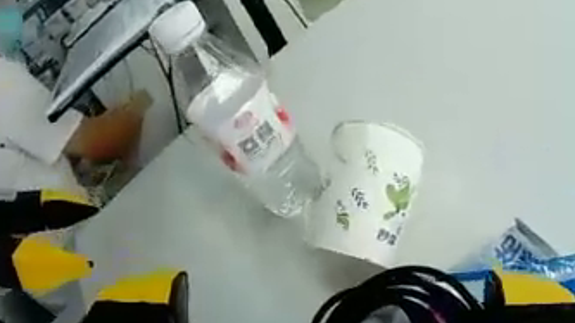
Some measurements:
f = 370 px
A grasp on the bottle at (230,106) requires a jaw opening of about 5.7 centimetres.
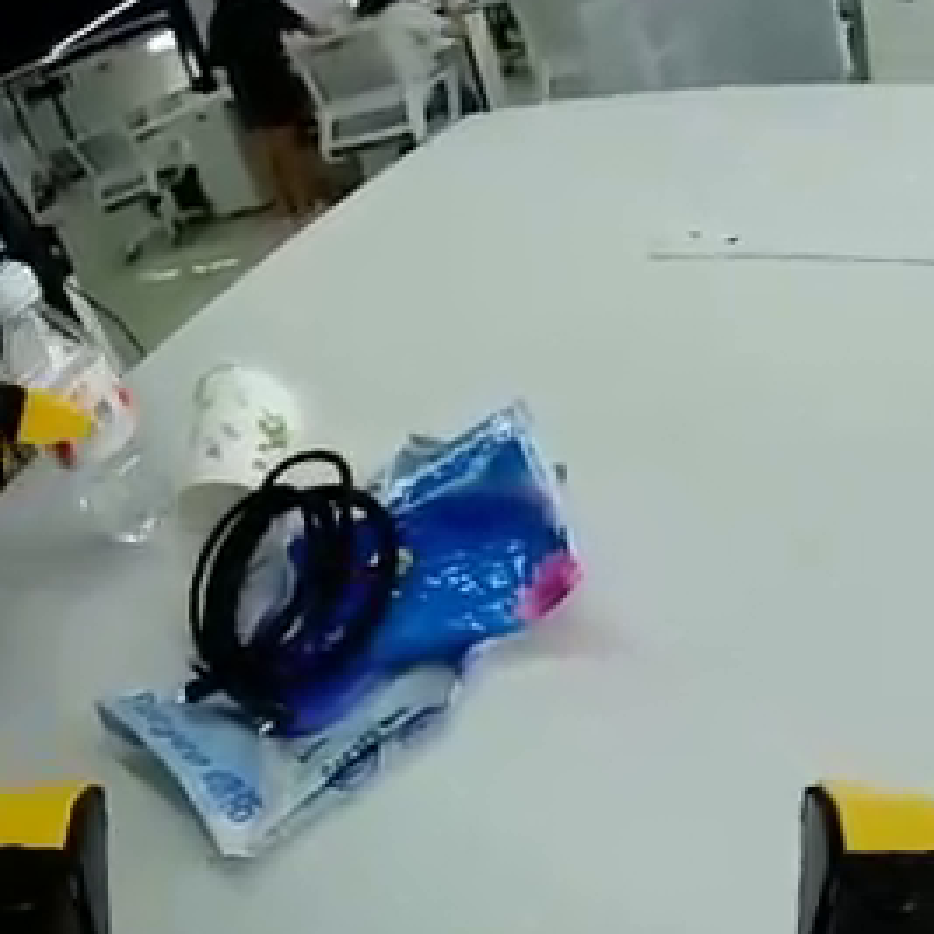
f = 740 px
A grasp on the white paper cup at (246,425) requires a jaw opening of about 5.1 centimetres.
